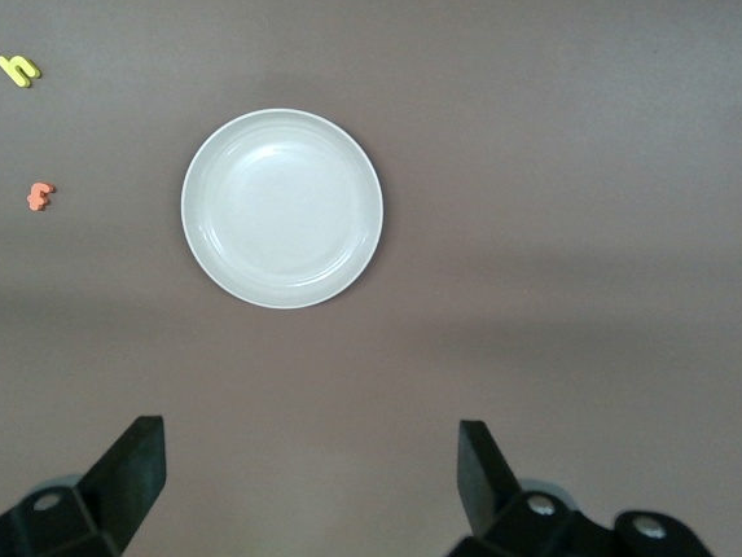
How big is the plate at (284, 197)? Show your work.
Actual size ≈ 19.9 cm
Edges: (181, 208), (382, 208)
Apparent size = 382 - 181 = 201 px
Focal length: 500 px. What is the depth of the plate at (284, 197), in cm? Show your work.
Distance from the camera = focal length × actual size / apparent size = 500 × 19.9 / 201 = 49.5 cm
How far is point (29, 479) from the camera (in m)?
0.589
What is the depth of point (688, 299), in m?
0.529
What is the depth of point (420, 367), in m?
0.550
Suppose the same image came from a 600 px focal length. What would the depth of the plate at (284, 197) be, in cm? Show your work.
Distance from the camera = focal length × actual size / apparent size = 600 × 19.9 / 201 = 59.4 cm
